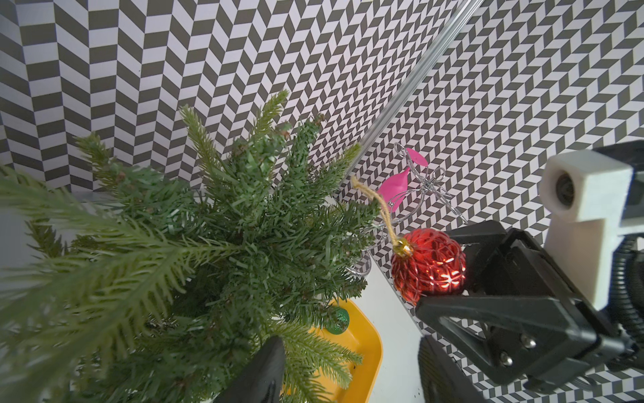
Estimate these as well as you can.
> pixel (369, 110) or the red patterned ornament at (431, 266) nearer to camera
the red patterned ornament at (431, 266)
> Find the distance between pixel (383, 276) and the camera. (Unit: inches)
approximately 31.6in
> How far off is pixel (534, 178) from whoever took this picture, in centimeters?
approximately 55.8cm
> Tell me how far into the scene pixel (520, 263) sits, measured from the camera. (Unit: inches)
approximately 6.5in
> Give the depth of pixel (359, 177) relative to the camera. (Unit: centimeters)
approximately 85.1cm
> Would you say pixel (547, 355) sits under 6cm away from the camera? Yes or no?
no
